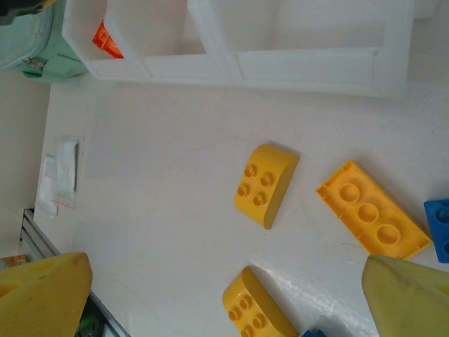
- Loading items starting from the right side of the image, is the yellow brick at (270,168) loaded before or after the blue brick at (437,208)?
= after
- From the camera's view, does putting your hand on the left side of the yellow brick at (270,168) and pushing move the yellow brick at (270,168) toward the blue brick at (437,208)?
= yes
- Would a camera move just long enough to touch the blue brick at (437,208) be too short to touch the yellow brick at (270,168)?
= yes
